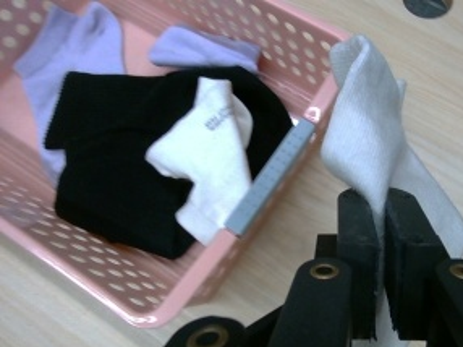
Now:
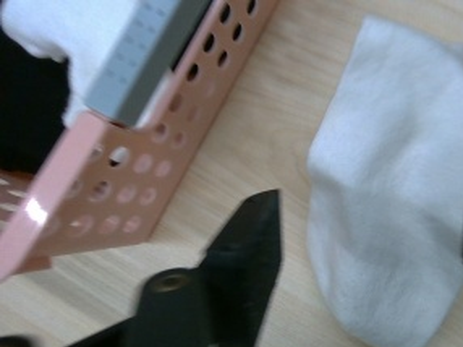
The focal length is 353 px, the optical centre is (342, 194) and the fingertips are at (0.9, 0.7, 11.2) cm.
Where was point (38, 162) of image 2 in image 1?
[154, 245]
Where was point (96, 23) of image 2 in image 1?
[214, 164]
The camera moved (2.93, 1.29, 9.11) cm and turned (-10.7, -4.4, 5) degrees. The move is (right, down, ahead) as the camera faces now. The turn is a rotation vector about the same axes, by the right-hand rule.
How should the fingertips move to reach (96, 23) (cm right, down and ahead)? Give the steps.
Match in image 1: (214, 164)
Lens distortion: small
Without the rotation = (214, 164) rotated by (10.7, 4.4, -5) degrees = (236, 108)
Disparity in x = 236 - 96 = 140 px
Pixels from centre = 236 - 342 = -106 px
Depth = (focal length * move right - pixels from centre * move ahead) / disparity = (353 * 2.93 - (-106) * 9.11) / 140 = (1034.29 - (-965.66)) / 140 = 1999.95 / 140 = 14.3 cm
Right of the camera ≈ -10.1 cm
Down from the camera ≈ -7.0 cm
Offset = (right, down, depth) - fingertips = (-10.1, -7.0, 14.3) - (0.9, 0.7, 11.2) = (-11.0, -7.7, 3.1) cm
Between the fingers? no
